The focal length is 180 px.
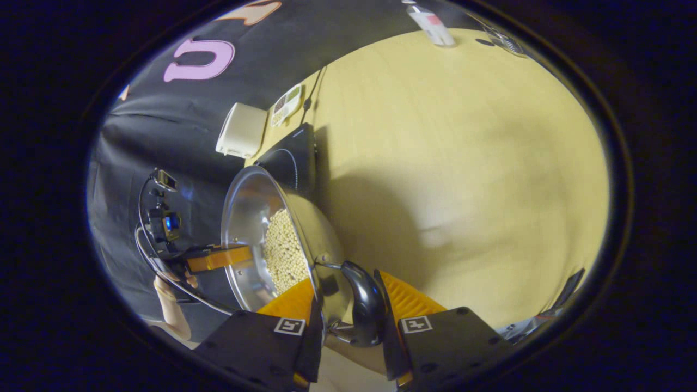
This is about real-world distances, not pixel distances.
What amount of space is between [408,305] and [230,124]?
28.46 inches

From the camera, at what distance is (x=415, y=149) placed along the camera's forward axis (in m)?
0.245

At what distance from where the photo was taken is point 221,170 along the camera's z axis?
82.2cm

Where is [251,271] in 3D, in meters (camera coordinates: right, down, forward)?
(-0.195, 0.161, 0.282)

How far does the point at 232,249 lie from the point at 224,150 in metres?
0.468

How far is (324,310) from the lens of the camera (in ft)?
0.320

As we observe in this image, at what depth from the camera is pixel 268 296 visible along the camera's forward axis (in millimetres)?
257

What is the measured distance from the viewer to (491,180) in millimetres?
173

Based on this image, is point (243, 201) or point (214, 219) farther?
point (214, 219)

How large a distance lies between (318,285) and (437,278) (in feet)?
0.615

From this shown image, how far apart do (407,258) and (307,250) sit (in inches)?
6.98

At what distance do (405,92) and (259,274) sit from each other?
0.491 m

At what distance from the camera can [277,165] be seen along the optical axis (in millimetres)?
384

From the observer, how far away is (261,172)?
6.98 inches

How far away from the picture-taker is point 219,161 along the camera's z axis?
2.721 ft

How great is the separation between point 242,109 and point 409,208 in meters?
0.717

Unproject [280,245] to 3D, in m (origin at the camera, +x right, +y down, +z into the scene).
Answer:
(-0.117, 0.087, 0.270)

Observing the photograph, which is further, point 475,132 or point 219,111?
point 219,111

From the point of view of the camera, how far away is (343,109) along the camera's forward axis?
34.9 centimetres

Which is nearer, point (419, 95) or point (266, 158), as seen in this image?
point (419, 95)

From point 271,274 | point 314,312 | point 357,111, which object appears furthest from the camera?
point 357,111

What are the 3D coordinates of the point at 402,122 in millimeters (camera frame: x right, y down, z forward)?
(90, -151, 262)

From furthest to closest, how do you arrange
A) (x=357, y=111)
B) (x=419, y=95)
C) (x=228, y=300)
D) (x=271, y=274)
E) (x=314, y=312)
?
(x=228, y=300) > (x=357, y=111) > (x=271, y=274) > (x=419, y=95) > (x=314, y=312)
